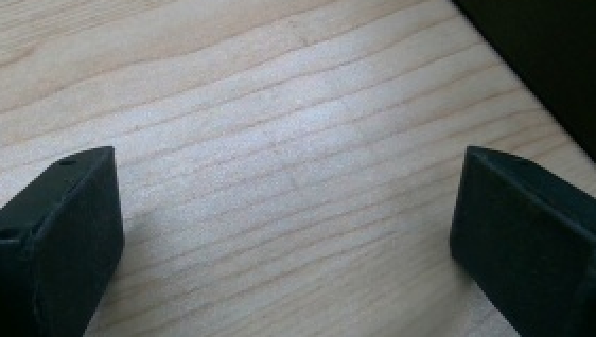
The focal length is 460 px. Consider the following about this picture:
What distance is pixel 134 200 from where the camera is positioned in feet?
0.337

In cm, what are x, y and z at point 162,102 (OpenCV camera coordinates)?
(-3.5, -1.7, 11.5)

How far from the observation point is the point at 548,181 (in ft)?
0.257

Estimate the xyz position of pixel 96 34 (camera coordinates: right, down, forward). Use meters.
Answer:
(-0.055, -0.037, 0.123)

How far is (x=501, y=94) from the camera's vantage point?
0.410ft

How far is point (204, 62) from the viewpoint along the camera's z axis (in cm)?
12.2

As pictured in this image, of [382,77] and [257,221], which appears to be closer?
[257,221]

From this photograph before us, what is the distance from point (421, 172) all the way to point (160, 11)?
0.274 ft

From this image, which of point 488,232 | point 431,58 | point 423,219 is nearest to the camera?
point 488,232

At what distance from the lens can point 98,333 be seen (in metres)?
0.089

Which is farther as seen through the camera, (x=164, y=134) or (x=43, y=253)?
(x=164, y=134)

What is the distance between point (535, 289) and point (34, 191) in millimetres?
80

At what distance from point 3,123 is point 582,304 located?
0.405ft

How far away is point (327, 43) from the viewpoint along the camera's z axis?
128 millimetres

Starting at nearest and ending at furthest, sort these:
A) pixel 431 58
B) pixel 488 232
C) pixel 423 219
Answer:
1. pixel 488 232
2. pixel 423 219
3. pixel 431 58

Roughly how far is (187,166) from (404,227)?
5.2cm

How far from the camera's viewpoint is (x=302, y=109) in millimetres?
118

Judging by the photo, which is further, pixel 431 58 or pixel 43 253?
pixel 431 58

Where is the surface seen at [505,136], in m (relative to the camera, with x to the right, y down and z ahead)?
(0.051, -0.008, 0.119)

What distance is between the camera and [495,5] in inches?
4.92

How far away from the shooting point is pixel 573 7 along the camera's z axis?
0.106 m

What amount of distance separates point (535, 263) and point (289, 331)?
0.047 metres
